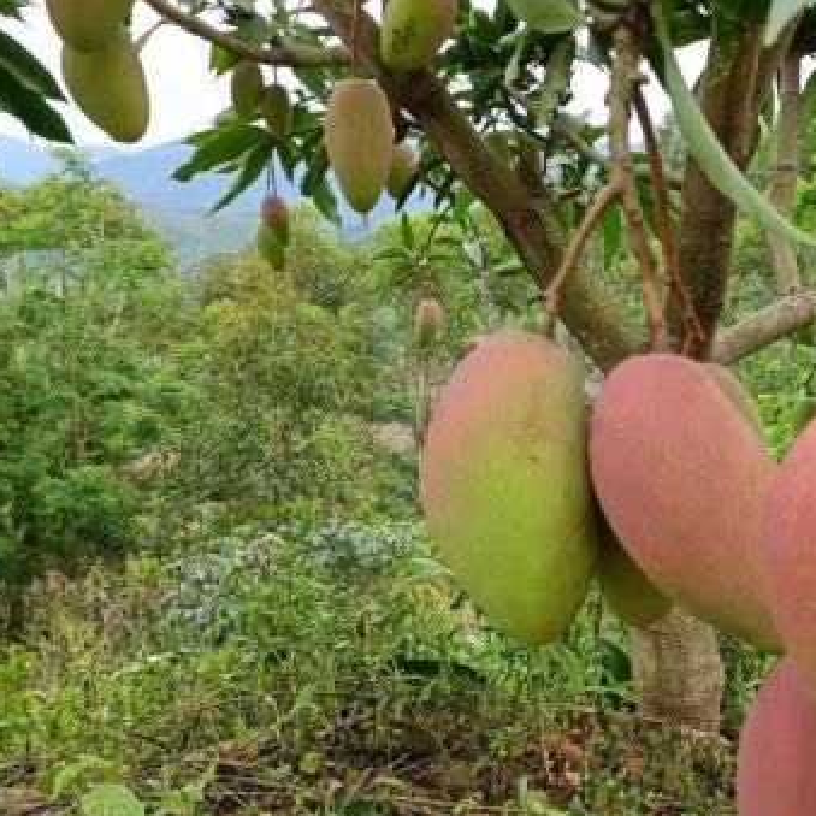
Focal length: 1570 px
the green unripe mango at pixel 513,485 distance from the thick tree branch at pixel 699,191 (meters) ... 0.58
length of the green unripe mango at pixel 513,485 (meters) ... 0.13
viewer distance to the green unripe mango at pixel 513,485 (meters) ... 0.66
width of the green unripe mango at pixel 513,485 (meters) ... 0.07
